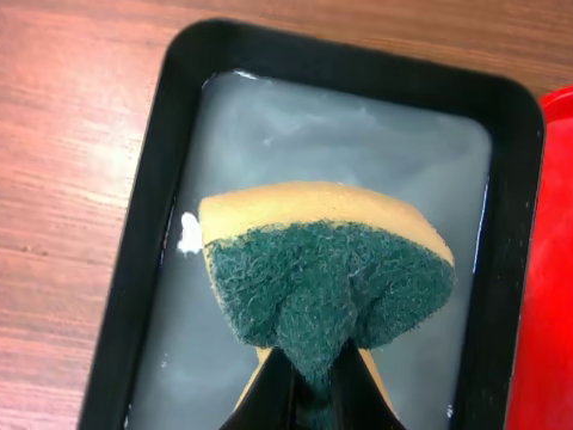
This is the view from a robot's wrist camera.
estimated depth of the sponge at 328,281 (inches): 3.0
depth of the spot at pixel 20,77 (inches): 9.3
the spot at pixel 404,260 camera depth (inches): 3.0
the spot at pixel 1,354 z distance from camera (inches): 8.7
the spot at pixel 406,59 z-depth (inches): 7.2
